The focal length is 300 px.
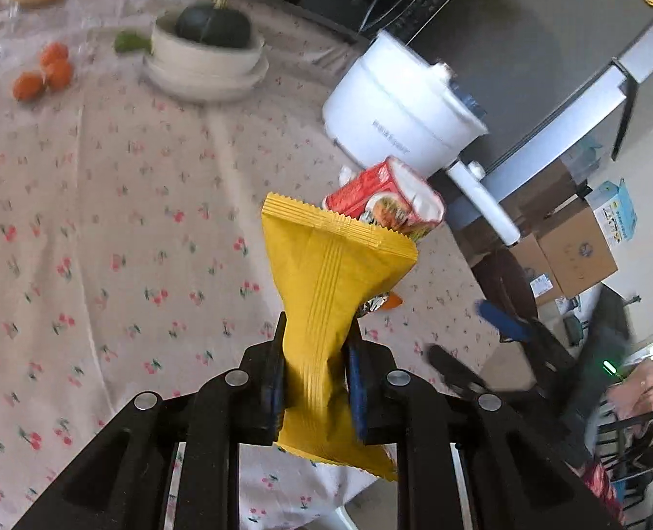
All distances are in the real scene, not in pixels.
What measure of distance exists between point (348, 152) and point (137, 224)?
0.317 metres

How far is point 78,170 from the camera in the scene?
0.187m

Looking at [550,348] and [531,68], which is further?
[531,68]

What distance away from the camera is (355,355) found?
91mm

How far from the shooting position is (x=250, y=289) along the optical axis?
247 mm

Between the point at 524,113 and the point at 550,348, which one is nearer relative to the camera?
the point at 550,348

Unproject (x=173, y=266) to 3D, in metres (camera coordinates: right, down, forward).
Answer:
(-0.121, 0.003, 0.214)

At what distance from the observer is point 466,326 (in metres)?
0.401

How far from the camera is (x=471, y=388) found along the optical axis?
6.78 inches

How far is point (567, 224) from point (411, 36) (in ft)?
3.381

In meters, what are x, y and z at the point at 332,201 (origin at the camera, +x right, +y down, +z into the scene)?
(0.007, -0.069, 0.323)

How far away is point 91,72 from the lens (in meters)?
0.224

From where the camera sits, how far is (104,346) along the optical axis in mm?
156

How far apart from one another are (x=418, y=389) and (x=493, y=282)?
676 mm

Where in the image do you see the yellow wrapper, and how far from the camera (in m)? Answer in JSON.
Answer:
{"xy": [330, 291], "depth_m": 0.093}

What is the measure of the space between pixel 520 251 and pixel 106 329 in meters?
1.410

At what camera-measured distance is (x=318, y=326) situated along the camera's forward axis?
0.093 m

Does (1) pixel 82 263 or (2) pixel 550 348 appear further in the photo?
(2) pixel 550 348
